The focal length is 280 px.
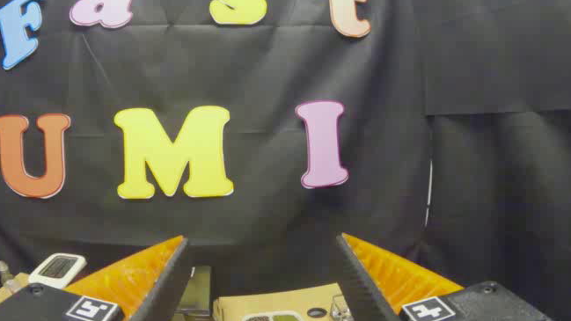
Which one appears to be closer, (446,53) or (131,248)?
(131,248)

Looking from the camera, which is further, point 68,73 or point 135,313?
point 68,73

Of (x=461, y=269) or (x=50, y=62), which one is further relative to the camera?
(x=461, y=269)

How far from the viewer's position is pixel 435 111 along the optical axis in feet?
2.899

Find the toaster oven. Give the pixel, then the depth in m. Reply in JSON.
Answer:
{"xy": [196, 318], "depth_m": 0.420}

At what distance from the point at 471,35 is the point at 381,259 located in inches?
37.25

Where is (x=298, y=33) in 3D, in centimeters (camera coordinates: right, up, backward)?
(4.7, 45.1, -80.5)

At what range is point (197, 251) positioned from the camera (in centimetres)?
77.0

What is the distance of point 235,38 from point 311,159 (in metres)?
0.475

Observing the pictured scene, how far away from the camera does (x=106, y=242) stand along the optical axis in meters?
0.691

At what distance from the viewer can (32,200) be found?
1.982 feet

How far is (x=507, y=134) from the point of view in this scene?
0.638m

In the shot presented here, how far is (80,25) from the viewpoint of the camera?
61.3 cm

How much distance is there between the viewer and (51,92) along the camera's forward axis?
616 mm

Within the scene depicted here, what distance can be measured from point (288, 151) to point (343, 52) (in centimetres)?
41.4

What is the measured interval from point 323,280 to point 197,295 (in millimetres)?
522

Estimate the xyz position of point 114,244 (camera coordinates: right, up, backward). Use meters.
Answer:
(-0.497, -0.304, -0.699)

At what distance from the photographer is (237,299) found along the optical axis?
2.429 ft
